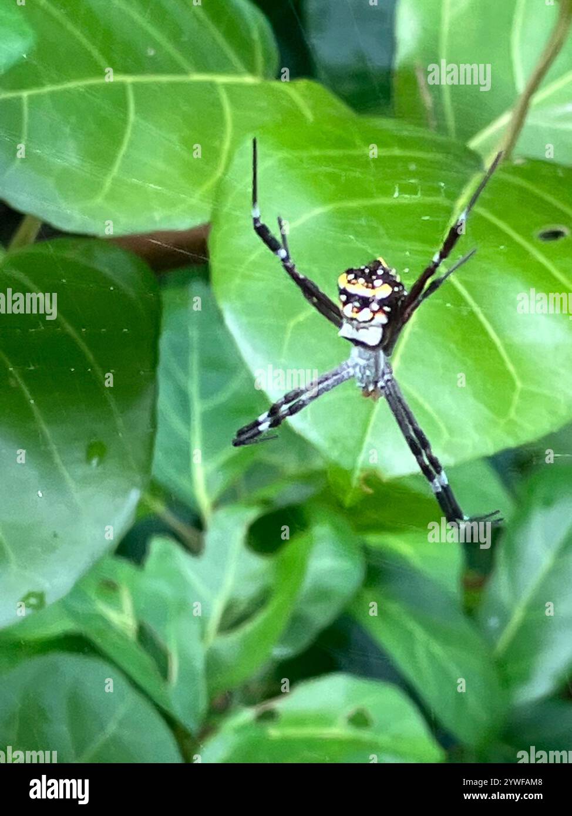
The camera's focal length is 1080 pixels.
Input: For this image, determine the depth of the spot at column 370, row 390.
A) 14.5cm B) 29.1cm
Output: A
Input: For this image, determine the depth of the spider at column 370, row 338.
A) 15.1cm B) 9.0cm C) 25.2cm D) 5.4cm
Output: A
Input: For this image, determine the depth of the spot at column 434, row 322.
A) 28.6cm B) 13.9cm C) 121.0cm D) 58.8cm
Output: B
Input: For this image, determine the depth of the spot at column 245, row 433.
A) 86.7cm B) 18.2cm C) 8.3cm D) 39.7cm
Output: B
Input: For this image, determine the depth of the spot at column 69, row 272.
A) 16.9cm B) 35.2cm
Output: A
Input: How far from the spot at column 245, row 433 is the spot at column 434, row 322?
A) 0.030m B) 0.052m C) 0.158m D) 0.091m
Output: B
